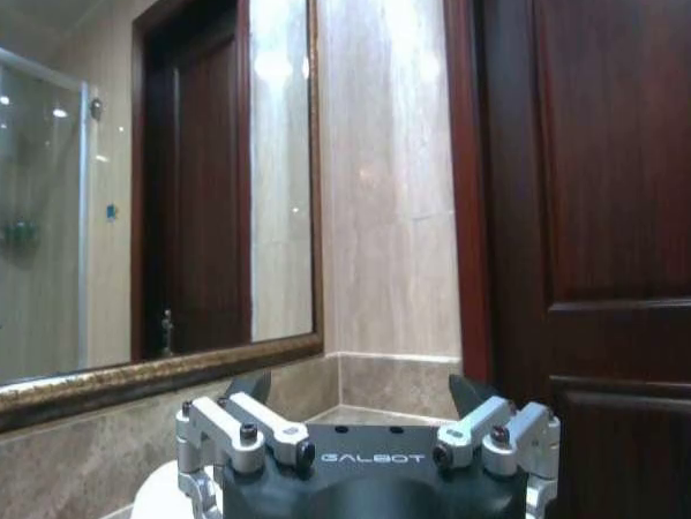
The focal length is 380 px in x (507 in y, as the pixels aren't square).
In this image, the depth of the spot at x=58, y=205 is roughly 2.02 m.
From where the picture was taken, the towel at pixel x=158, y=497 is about 0.55 m away.
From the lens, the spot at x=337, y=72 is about 1.26 m away.
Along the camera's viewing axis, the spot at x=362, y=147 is 1.19 m out.
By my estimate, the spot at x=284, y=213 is 1.34 m from the camera.
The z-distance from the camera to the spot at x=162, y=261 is 1.84 m.
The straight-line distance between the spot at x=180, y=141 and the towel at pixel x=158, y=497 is 1.56 m.
